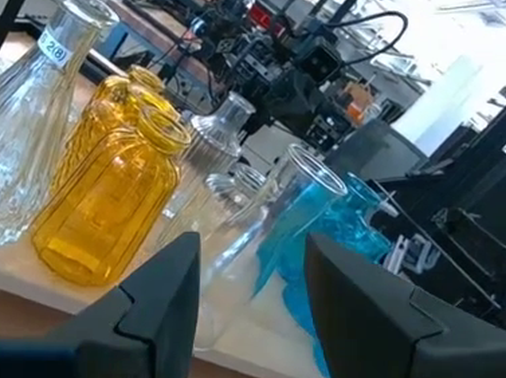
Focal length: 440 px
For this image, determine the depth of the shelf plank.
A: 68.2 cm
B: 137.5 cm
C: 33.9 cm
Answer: C
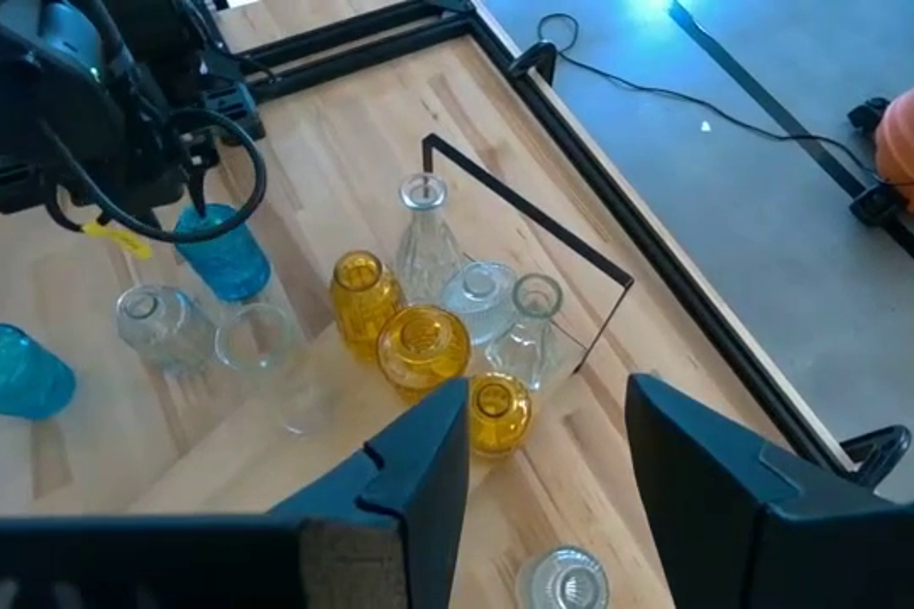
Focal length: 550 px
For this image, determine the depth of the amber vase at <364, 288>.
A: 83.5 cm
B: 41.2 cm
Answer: B
